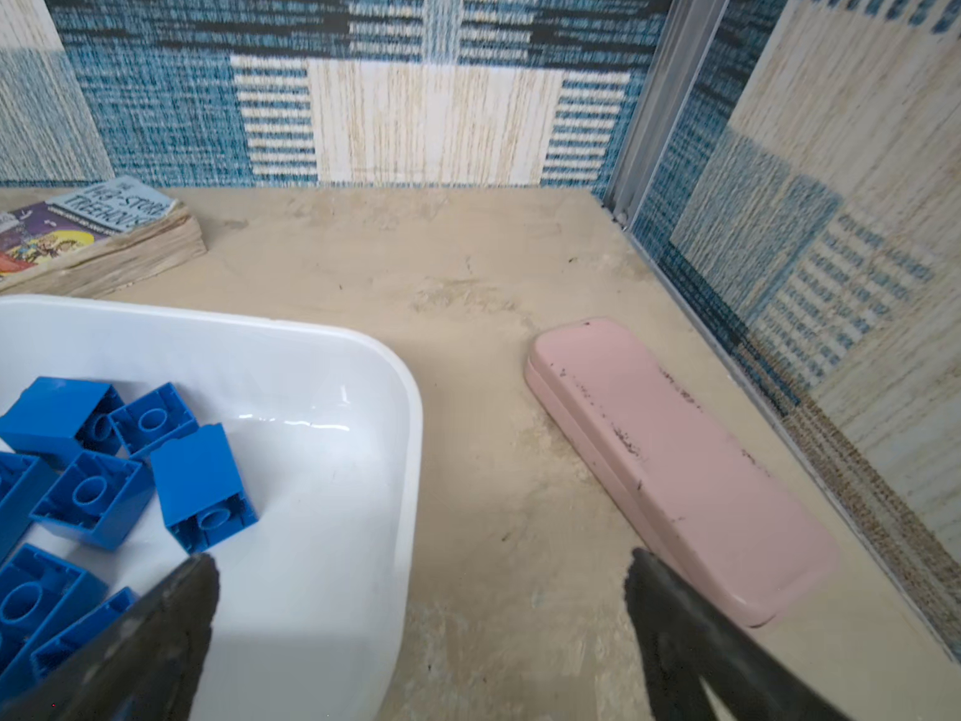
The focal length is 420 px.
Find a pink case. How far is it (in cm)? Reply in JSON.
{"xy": [713, 514], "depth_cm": 19.5}
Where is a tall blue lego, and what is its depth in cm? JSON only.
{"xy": [207, 509], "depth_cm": 18.5}
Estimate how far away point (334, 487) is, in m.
0.218
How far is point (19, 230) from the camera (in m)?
0.316
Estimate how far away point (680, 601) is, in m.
0.077
